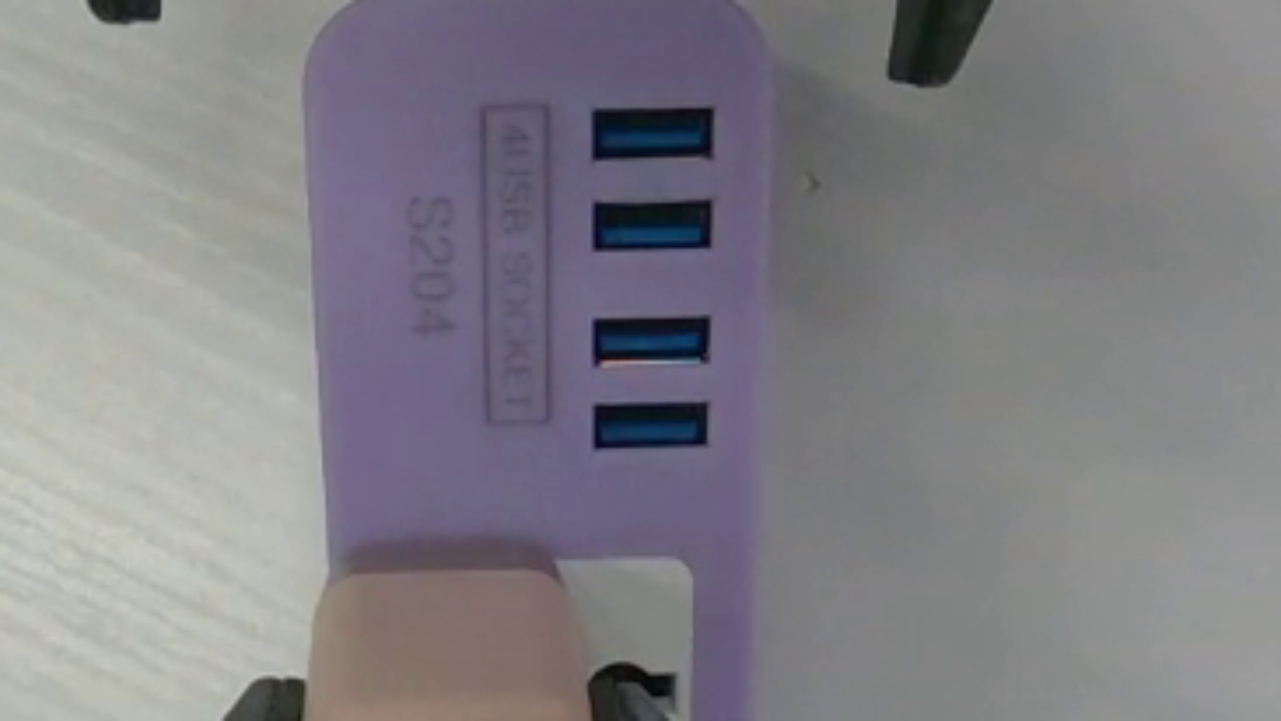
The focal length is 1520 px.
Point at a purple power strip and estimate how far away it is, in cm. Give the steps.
Pixel: (470, 92)
Edge pixels: (320, 386), (757, 386)
Apparent size = 757 - 320 = 437 px
Real size ≈ 4.7 cm
Distance = focal length * real size / apparent size = 1520 * 4.7 / 437 = 16.3 cm
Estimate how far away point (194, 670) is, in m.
0.23
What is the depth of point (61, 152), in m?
0.23
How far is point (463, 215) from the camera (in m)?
0.16
